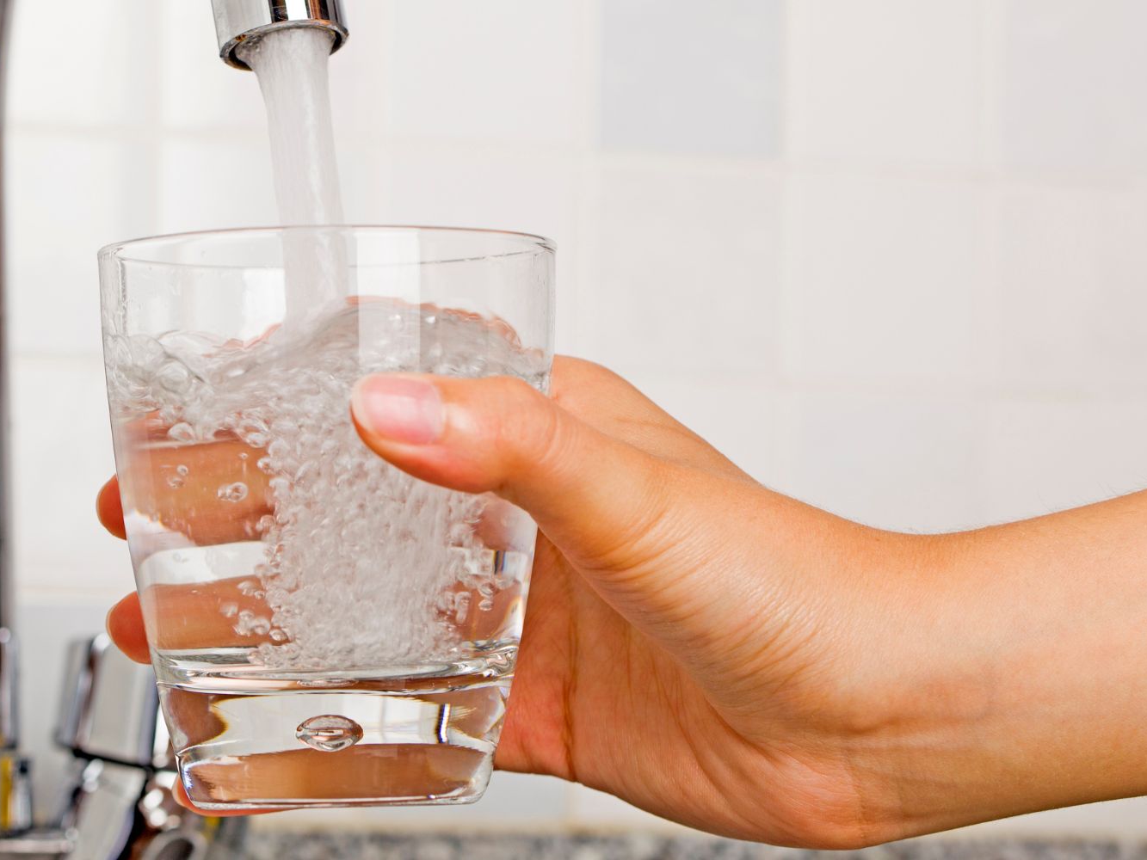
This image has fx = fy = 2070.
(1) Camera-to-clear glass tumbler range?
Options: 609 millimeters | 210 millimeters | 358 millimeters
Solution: 358 millimeters
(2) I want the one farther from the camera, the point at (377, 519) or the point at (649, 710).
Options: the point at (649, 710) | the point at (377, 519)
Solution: the point at (649, 710)
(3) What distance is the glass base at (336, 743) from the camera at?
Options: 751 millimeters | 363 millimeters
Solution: 363 millimeters
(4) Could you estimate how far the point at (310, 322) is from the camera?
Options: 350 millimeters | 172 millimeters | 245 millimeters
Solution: 350 millimeters
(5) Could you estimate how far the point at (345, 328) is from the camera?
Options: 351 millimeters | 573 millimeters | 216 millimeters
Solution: 351 millimeters
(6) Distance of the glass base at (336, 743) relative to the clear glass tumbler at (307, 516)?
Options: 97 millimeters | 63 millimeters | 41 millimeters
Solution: 41 millimeters
